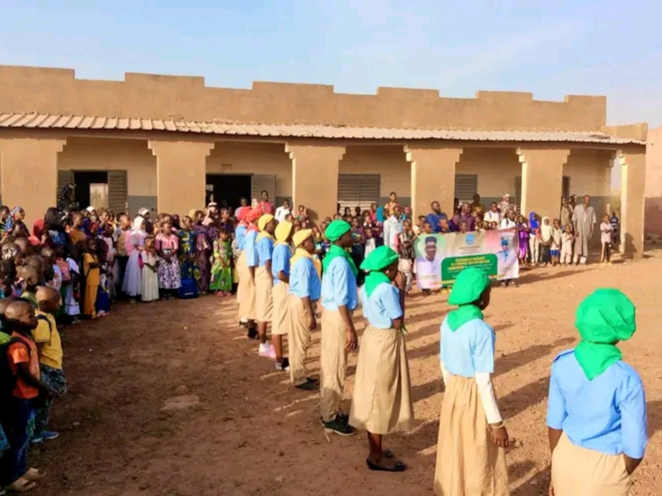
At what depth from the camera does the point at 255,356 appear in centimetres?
746

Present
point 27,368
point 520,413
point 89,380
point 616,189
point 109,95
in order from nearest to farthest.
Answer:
1. point 27,368
2. point 520,413
3. point 89,380
4. point 109,95
5. point 616,189

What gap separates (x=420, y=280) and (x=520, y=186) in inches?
313

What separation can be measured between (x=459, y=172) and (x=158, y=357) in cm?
1221

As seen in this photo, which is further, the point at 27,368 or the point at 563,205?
the point at 563,205

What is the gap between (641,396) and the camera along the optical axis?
8.29 ft

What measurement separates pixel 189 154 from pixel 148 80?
8.18ft

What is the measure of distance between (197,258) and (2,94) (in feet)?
21.1

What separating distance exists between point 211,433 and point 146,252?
6.27 metres

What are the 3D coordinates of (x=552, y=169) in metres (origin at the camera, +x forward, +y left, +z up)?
(16.43, -5.93, 2.10)

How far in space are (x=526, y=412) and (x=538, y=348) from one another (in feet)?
7.80

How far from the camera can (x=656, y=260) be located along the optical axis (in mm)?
17136

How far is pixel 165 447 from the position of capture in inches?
194

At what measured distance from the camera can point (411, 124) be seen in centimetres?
1655

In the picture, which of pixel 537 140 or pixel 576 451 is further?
pixel 537 140

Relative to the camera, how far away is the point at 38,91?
14011mm

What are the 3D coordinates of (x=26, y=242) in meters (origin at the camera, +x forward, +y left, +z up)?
(6.73, 3.34, 0.06)

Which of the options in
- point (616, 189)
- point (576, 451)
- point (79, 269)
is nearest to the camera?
point (576, 451)

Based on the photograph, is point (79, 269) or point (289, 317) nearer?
point (289, 317)

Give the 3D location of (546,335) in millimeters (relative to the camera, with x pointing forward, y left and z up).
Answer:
(8488, -2991, -1210)

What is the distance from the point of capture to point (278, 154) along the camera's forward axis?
52.4 feet

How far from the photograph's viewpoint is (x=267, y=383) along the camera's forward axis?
6.45 m

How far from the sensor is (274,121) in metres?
15.5
